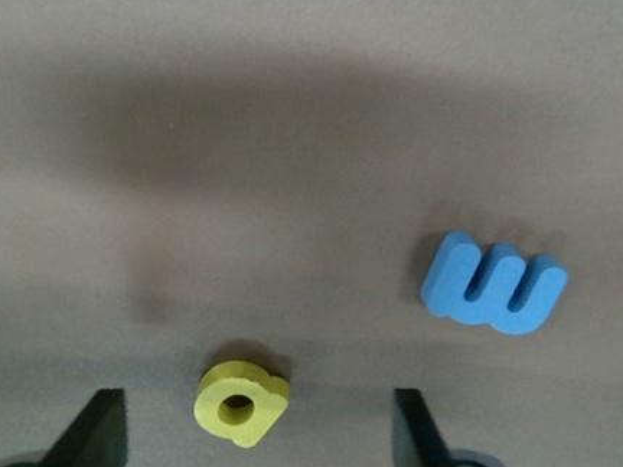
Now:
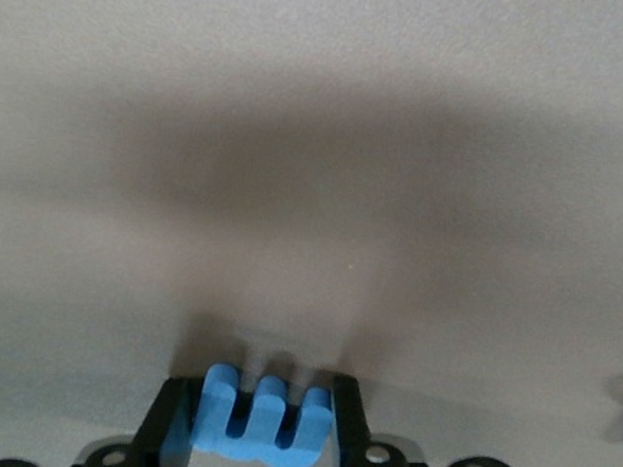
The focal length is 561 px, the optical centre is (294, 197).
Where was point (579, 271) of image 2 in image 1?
out of view
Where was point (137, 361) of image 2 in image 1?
[358, 239]
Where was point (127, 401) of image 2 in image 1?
[343, 283]
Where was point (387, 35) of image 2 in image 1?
out of view
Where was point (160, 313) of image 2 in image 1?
[387, 187]
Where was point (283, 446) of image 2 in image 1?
[510, 308]
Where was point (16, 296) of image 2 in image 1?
[241, 179]
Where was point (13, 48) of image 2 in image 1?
out of view
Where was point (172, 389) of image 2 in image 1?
on the gripper
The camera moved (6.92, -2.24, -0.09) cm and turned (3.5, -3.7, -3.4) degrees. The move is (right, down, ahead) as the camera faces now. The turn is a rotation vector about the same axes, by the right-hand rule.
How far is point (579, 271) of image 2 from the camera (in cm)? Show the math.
Match in image 1: out of view, so can't triangulate
Depth ~ 14.1 cm
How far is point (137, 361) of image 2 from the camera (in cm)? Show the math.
Match in image 1: (358, 239)
Lens distortion: small
With the camera's turn undone = (358, 239) rotated by (-3.5, 3.7, 3.4) degrees = (392, 279)
Shift in x = 392 - 137 = 255 px
Pixels from centre = 392 - 294 = 98 px
Depth = (focal length * move right - pixels from centre * move ahead) / shift = (561 * 6.92 - 98 * (-0.09)) / 255 = (3882.12 - (-8.82)) / 255 = 3890.94 / 255 = 15.3 cm
